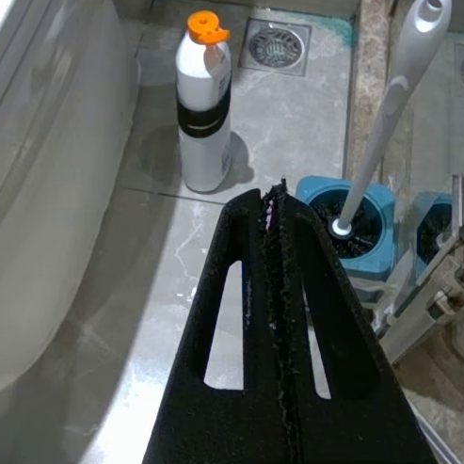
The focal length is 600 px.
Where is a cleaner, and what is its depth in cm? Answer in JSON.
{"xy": [203, 108], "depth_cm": 64.3}
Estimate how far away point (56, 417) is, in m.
0.69
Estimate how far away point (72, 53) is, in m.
0.43
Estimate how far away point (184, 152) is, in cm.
73.2
